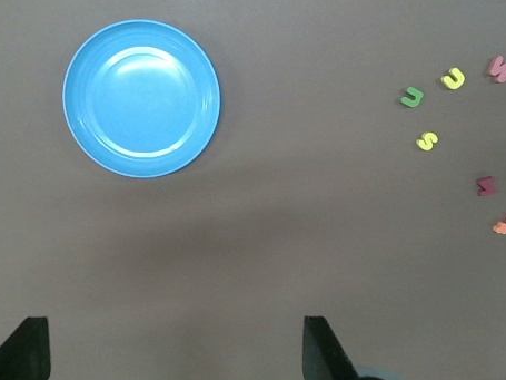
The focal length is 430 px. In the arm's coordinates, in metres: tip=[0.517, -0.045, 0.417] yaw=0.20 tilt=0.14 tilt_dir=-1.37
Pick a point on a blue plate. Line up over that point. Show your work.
Blue plate: at (140, 86)
Where the gripper would land: (196, 139)
Gap right in the picture ≈ -0.071 m
Gap up in the picture ≈ 0.068 m
Picture right, in the arm's axes = (cos(yaw), sin(yaw)) = (cos(0.20), sin(0.20)) = (0.980, 0.199)
Picture up, in the arm's axes = (-sin(yaw), cos(yaw)) = (-0.199, 0.980)
Move = gap right × picture right + gap up × picture up = -0.071 × (0.980, 0.199) + 0.068 × (-0.199, 0.980) = (-0.083, 0.053) m
Goal = tip + move = (0.517, -0.045) + (-0.083, 0.053) = (0.434, 0.008) m
Distance to move = √((-0.083)² + 0.053²) = 0.098 m
Already lined up (within 0.02 m)? 0.098 ≥ 0.02, so no
